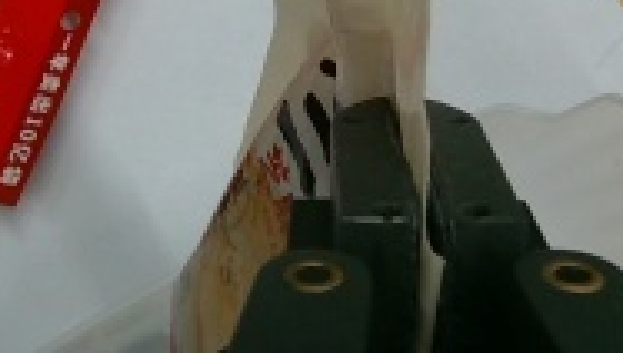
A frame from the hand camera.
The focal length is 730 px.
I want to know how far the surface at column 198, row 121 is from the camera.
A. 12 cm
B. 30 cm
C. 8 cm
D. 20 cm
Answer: B
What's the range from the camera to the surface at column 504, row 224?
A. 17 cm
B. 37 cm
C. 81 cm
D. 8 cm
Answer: D
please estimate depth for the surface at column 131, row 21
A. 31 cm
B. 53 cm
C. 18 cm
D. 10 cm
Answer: A
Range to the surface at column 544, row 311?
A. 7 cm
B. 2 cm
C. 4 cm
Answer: A
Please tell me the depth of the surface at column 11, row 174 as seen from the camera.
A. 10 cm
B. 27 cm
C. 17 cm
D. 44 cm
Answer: B
